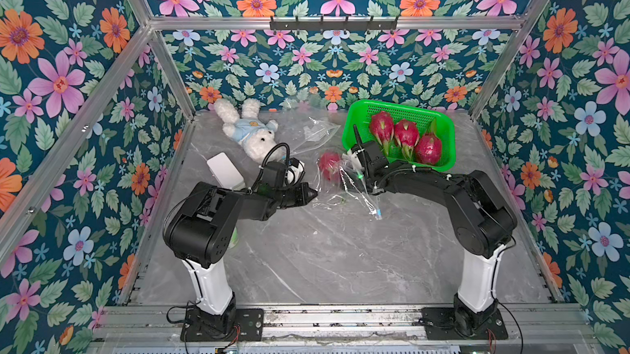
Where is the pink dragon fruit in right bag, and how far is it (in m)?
(407, 132), 1.039 m
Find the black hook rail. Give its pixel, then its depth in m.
(296, 25), 0.927 m
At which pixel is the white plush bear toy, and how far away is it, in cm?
(246, 126), 105.4 cm
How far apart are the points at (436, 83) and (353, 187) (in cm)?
59.0
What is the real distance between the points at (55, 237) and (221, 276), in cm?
38.5
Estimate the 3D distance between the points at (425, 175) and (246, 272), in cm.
56.1
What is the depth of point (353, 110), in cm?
110.9
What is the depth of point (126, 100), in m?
0.879
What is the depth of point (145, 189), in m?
0.972
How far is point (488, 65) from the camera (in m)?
1.086
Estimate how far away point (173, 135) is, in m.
1.153
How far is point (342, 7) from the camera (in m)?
0.924
